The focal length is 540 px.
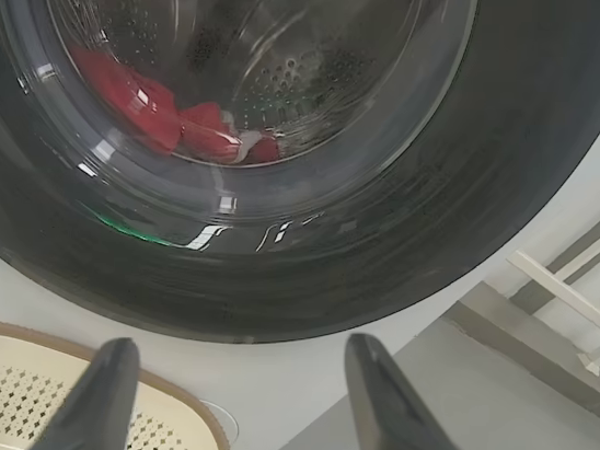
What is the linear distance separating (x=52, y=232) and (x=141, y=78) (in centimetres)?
14.0

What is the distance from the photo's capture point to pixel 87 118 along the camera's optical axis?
0.415 m

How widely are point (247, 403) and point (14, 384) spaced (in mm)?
227

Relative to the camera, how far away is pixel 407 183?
418mm

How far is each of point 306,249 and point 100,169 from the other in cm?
17.8

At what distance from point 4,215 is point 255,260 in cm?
19.9

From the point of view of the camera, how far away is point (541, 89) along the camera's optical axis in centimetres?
36.5

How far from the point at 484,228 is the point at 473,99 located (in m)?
0.089

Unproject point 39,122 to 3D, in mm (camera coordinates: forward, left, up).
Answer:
(395, 195, 78)

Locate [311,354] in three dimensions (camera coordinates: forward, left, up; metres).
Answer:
(0.478, -0.011, -0.117)

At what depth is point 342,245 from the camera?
0.436 metres

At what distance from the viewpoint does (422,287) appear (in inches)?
16.37

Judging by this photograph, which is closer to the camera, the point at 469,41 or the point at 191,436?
the point at 469,41

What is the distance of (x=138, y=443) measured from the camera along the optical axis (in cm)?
53.0

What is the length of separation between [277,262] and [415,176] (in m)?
0.125

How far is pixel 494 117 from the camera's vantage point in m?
0.384

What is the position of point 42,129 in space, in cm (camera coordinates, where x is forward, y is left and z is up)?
(39.7, 19.4, 7.3)

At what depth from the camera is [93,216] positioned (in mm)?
421

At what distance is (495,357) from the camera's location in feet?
5.084
